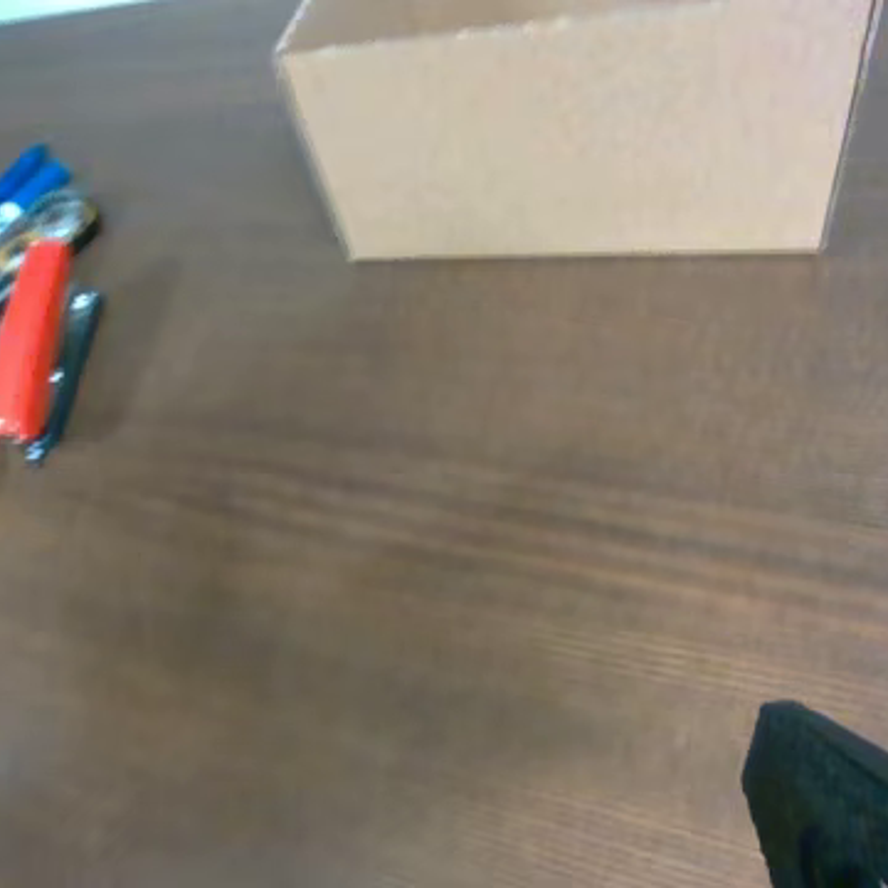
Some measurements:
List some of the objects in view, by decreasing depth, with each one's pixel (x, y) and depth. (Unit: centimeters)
- black pen: [85, 307], 39.9 cm
- cardboard box: [430, 129], 29.5 cm

